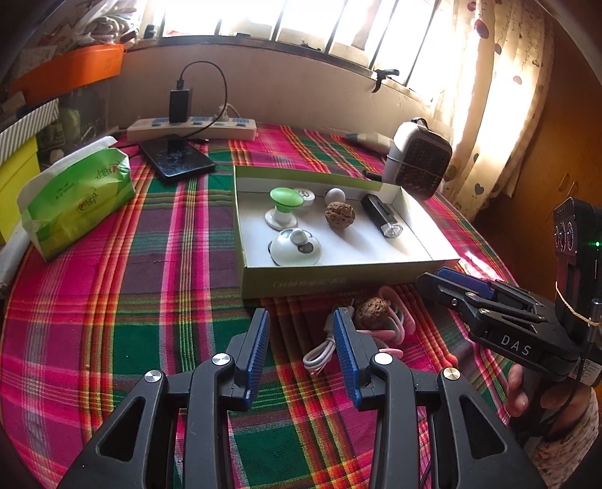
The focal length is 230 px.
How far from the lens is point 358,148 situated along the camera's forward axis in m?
0.53

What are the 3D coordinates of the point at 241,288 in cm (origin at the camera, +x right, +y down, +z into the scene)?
(-4.1, 2.3, 15.6)

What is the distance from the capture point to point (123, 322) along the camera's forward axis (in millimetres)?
123

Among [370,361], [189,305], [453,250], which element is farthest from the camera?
[453,250]

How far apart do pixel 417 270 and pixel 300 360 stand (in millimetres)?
141

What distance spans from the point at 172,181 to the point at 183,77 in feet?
1.19

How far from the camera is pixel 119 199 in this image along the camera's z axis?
0.18m

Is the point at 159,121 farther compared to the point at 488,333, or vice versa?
the point at 159,121

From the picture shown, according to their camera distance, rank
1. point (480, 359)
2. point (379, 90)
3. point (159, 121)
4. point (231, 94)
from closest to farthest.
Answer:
point (480, 359), point (159, 121), point (231, 94), point (379, 90)

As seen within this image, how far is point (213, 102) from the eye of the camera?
439 mm

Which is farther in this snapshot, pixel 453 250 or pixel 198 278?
pixel 453 250

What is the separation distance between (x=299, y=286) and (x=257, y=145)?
31.6 centimetres

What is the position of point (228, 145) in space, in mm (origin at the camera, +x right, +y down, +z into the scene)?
(-123, -189, 350)

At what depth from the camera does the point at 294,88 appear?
472 mm

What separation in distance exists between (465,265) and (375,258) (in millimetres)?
179

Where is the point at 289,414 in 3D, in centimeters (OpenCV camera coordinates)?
(-0.7, 9.7, 11.7)

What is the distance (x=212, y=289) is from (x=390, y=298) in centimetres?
14.4

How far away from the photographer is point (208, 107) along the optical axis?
443mm

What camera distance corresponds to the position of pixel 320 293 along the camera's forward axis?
18.6cm

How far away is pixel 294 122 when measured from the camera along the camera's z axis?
1.780ft

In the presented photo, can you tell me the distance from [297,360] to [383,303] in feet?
0.25

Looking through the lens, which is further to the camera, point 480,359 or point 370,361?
point 480,359

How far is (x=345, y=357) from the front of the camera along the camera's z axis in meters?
0.09
